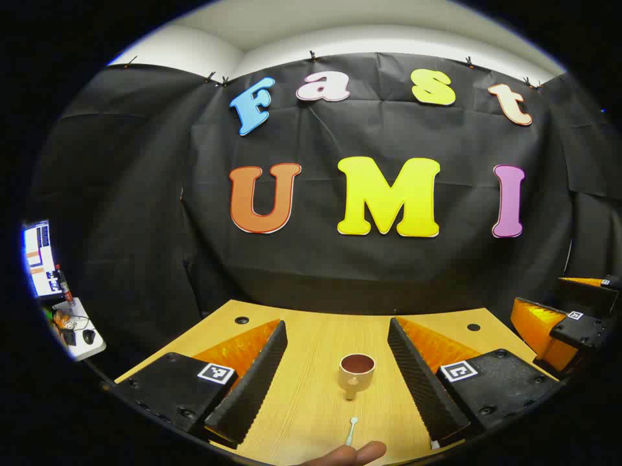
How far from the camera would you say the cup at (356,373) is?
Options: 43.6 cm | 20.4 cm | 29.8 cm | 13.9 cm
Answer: 29.8 cm
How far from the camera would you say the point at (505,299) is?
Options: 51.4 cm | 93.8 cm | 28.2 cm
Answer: 51.4 cm
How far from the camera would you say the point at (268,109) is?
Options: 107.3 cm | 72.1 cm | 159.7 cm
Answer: 72.1 cm
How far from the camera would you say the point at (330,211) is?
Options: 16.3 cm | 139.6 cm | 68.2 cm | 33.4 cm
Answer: 68.2 cm
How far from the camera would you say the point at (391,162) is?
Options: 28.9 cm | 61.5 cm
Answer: 61.5 cm
